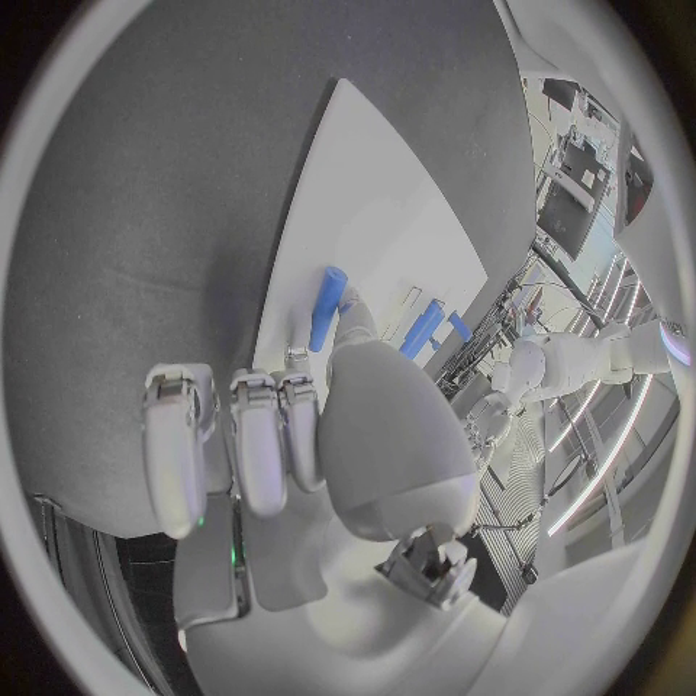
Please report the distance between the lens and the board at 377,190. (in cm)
10.8 centimeters
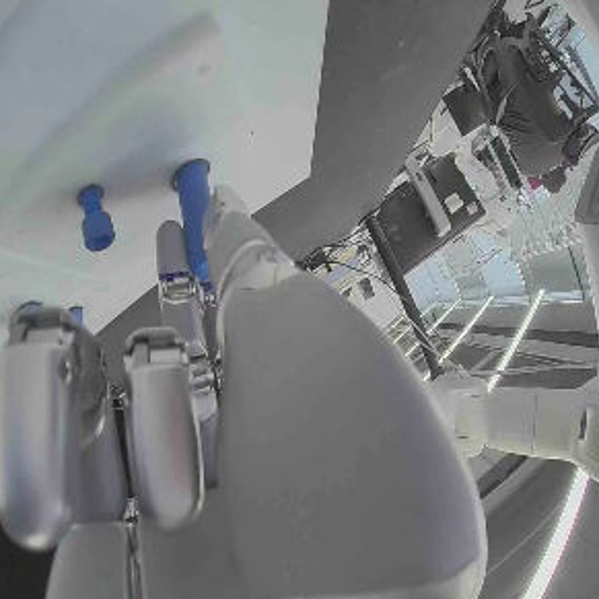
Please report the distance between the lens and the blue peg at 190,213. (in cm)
12.7 centimeters
